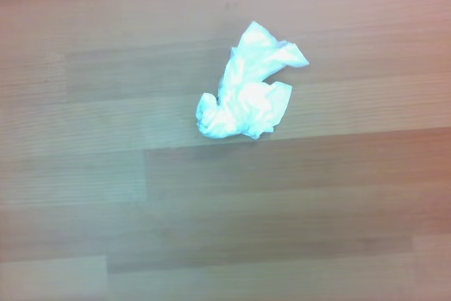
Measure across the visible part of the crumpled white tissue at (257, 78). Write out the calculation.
Actual span ≈ 9.0 cm
Opposite edges: (225, 137), (279, 41)
Span in pixels = sqrt((279 - 225)^2 + (137 - 41)^2) = 110 px
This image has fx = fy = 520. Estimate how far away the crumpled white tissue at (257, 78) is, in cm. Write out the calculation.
Depth = focal length * actual span / span in pixels = 520 * 9.0 / 110 = 42.5 cm
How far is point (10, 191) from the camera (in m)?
0.437
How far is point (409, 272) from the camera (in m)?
0.427
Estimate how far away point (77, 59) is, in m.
0.441
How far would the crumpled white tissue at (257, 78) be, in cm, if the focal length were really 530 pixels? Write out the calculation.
Depth = focal length * actual span / span in pixels = 530 * 9.0 / 110 = 43.4 cm
